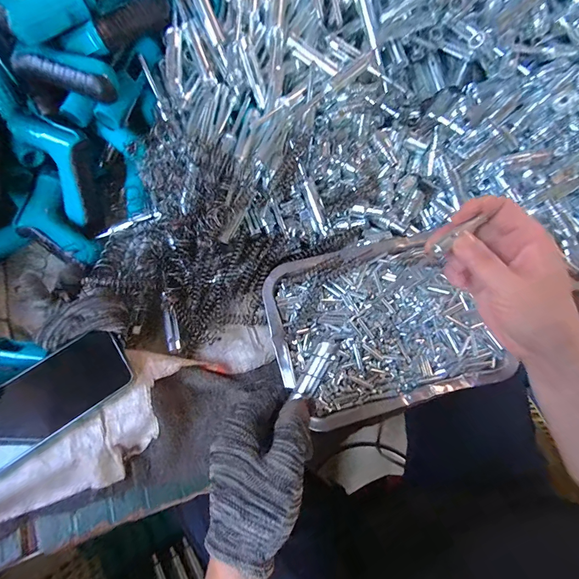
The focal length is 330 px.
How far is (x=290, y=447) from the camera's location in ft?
0.738

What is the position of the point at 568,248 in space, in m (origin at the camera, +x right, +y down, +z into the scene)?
(0.354, -0.053, 0.417)

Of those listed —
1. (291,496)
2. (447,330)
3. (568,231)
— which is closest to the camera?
(291,496)

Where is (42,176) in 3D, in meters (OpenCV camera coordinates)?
(-0.305, -0.140, 0.406)

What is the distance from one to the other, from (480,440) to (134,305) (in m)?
0.561

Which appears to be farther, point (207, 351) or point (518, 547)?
point (518, 547)

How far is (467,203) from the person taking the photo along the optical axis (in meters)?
0.265

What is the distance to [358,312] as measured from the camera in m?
0.375

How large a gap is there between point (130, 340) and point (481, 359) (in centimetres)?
39.1

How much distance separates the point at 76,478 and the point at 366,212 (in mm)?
417

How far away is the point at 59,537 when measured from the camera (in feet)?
1.060

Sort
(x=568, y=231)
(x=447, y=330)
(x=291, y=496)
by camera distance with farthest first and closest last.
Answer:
(x=568, y=231) → (x=447, y=330) → (x=291, y=496)

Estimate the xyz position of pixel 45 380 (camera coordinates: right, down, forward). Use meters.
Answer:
(-0.275, 0.103, 0.370)

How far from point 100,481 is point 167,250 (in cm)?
24.8

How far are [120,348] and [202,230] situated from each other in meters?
0.161

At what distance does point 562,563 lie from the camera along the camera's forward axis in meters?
0.445

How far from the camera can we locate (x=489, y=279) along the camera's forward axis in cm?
25.0

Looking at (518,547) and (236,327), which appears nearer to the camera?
(236,327)

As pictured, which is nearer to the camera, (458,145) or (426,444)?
(458,145)

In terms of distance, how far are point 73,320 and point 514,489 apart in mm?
643

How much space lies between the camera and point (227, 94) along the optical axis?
0.415 m

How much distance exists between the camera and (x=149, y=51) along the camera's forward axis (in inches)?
16.31

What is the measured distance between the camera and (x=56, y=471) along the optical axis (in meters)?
0.308
